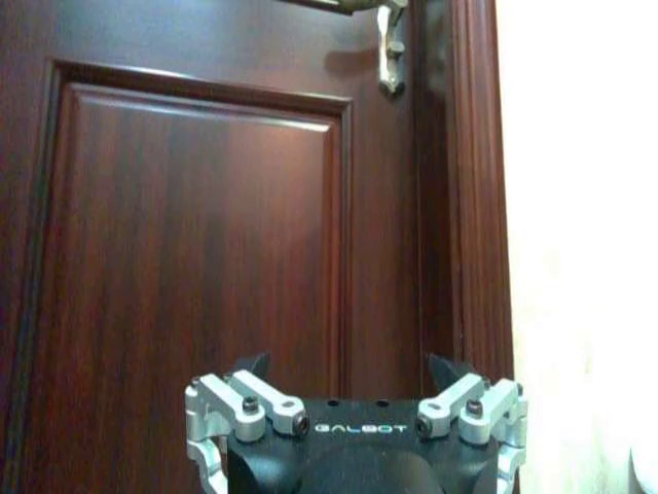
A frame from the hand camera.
The z-distance from the camera to the spot at <295, 219> is 52.2 centimeters.
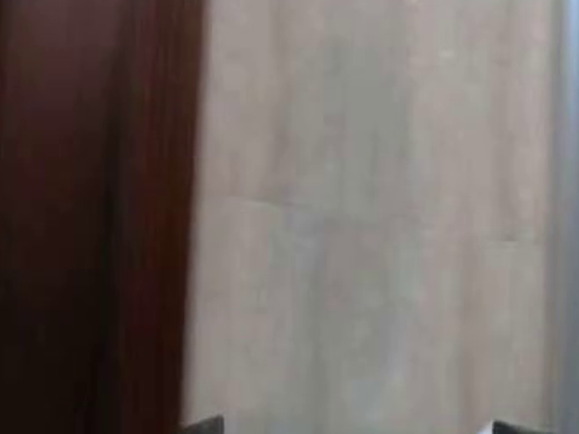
The z-distance from the camera to the spot at <534, 39> is 76.7 centimeters.
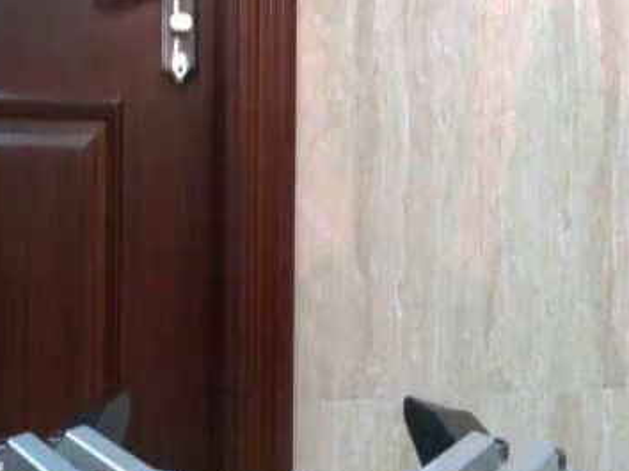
The z-distance from the camera to the spot at <574, 262> is 76.5 centimeters.
